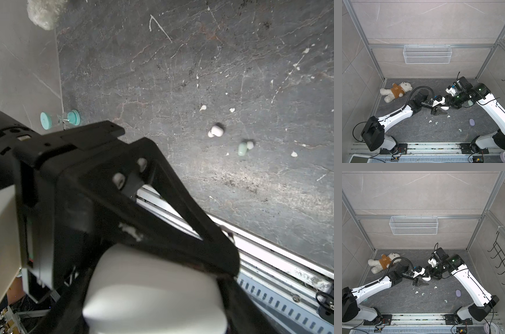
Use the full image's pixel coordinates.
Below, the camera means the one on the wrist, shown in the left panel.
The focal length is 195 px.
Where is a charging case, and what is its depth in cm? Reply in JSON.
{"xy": [154, 294], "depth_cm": 6.9}
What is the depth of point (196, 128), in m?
0.38
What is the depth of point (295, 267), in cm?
33.3
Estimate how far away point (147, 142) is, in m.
0.12
